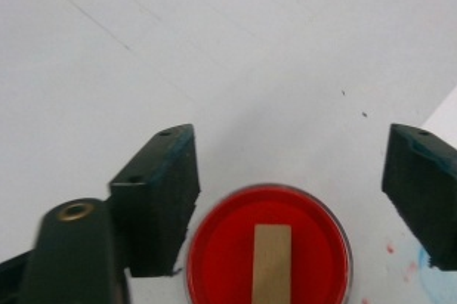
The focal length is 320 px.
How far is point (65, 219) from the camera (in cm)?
7.0
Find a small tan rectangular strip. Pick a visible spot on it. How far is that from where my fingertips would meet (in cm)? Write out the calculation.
Where the fingertips would meet: pixel (289, 154), depth ≈ 10.8 cm
Small tan rectangular strip: pixel (271, 270), depth ≈ 12.6 cm
Forward = object depth - fingertip depth = 12.6 - 10.8 = 1.8 cm
Right of the fingertips ≈ -0.6 cm
Down from the fingertips ≈ 4.5 cm
Distance = √(forward² + right² + down²) = √(1.8² + (-0.6)² + 4.5²) = 4.9 cm
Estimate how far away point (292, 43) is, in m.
0.206
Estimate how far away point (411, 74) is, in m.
0.192
